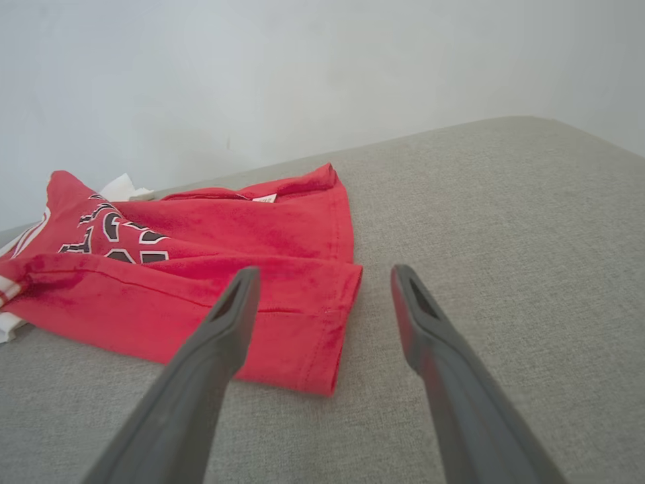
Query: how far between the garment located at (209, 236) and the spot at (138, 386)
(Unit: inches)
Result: 5.2 inches
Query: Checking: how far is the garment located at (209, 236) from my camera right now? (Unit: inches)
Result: 11.4 inches
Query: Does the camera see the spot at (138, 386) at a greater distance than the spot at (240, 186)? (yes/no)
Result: No
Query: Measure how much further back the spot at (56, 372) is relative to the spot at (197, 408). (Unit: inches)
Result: 5.8 inches
